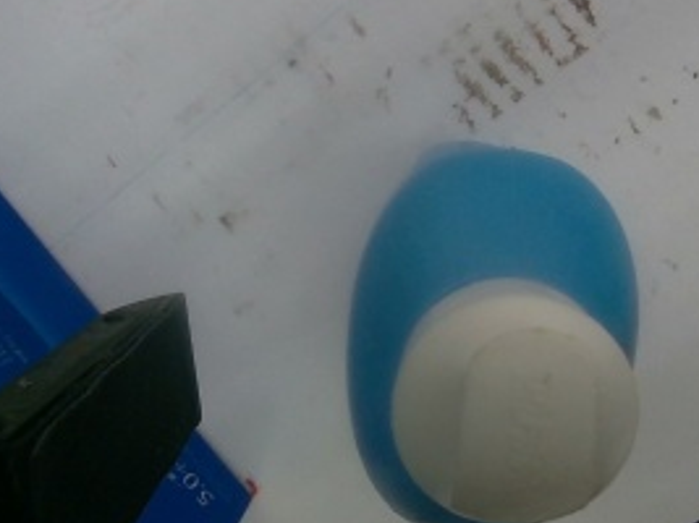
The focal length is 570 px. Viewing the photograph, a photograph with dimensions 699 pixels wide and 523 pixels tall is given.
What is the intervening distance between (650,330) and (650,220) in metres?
0.052

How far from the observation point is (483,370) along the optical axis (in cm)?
6.6

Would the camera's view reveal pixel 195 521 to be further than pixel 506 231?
Yes

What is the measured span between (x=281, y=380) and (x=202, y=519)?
69mm

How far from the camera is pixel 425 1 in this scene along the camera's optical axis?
0.240 meters

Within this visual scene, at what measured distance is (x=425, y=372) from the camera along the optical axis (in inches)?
2.85

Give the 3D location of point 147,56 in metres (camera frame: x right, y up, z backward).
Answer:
(-0.087, 0.090, -0.260)

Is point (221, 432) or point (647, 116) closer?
point (647, 116)

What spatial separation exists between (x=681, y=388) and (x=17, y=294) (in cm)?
29.8

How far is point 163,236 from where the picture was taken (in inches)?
10.78

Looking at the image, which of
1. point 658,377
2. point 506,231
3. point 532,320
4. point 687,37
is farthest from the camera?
point 658,377

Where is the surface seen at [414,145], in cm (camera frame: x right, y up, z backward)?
(2.9, 5.1, -25.1)

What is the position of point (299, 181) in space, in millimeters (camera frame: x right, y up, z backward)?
(-21, 36, -261)

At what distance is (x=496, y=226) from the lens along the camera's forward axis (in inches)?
3.54

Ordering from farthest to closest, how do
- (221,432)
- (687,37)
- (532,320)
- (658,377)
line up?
(221,432)
(658,377)
(687,37)
(532,320)

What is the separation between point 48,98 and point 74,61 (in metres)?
0.021

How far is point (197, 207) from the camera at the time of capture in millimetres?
269

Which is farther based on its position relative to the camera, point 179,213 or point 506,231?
point 179,213

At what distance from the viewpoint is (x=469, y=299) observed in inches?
2.99

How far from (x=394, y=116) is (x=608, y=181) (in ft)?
0.326

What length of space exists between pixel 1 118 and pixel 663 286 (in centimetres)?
31.0

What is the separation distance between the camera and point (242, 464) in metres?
0.291

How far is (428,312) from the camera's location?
0.082 m
